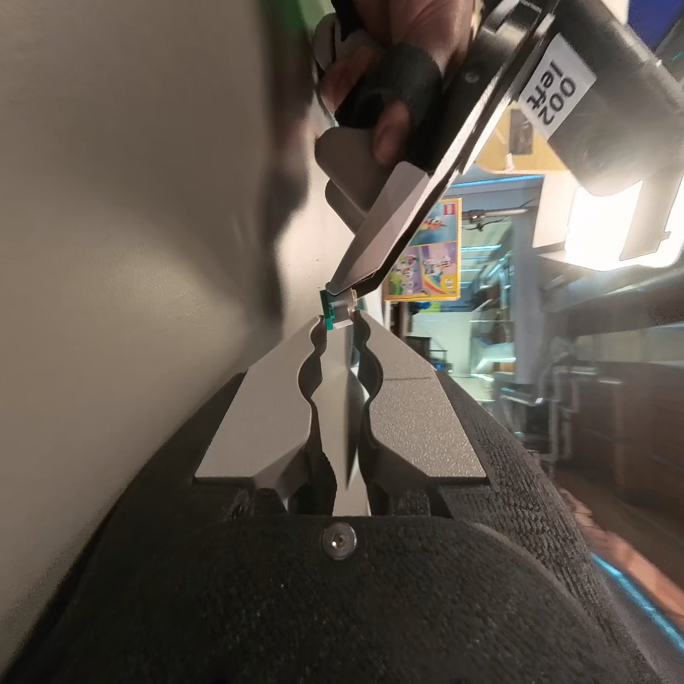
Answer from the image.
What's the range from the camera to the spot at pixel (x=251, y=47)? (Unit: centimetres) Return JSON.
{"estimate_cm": 11.4}

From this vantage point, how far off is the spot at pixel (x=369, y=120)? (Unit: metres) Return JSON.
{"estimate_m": 0.136}

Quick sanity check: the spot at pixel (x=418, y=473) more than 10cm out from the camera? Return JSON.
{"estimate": false}

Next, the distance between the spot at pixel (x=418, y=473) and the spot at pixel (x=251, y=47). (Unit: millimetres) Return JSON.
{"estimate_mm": 164}

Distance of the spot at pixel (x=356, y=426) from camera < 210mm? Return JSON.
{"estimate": false}

